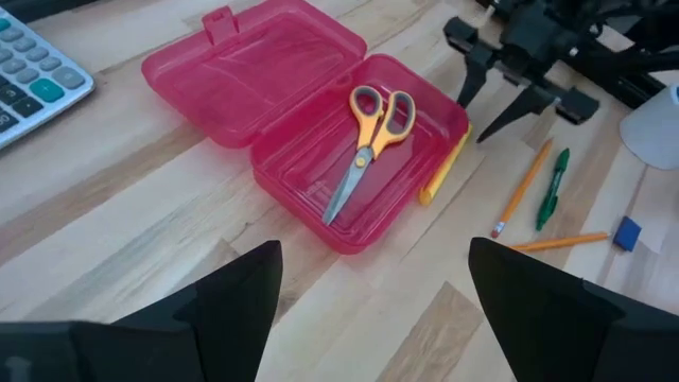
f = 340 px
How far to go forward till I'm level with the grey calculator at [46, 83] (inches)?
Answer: Estimated 8.9 in.
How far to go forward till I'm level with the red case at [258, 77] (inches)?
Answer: Estimated 11.9 in.
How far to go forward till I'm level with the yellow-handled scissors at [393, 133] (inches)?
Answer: Estimated 11.3 in.
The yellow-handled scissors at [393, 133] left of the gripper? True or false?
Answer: false
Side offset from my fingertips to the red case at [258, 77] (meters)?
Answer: 0.105 m left, roughly.
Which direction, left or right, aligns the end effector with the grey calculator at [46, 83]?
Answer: Pretty sure it's left.
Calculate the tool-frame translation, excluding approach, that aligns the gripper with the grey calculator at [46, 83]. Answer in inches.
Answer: Move 11.0 in left and 1.8 in up.
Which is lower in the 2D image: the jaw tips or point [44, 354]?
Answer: In the 2D image, point [44, 354] appears lower than the jaw tips.
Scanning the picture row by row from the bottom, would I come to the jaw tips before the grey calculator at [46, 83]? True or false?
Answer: True.
